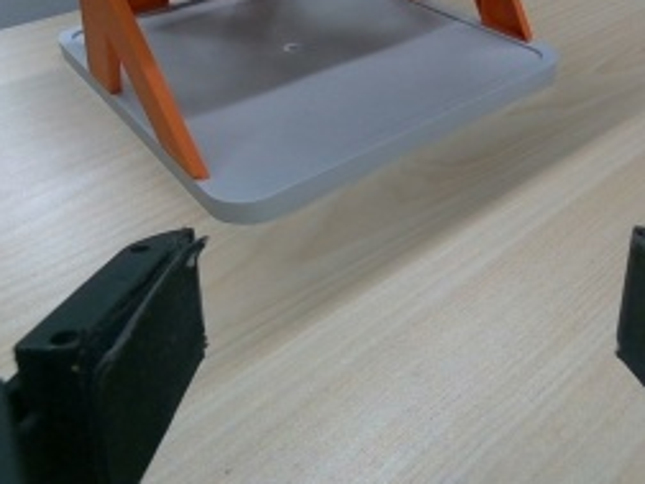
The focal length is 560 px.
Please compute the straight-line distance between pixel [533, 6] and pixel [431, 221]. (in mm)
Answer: I'd say 277 millimetres.
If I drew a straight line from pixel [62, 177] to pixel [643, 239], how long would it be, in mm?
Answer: Approximately 261 millimetres.
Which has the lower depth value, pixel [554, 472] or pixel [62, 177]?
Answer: Pixel [554, 472] is in front.
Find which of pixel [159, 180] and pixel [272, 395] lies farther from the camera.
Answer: My answer is pixel [159, 180].
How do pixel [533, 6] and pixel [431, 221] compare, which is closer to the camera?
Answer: Pixel [431, 221] is closest.
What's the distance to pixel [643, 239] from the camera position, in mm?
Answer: It's about 88 millimetres away.
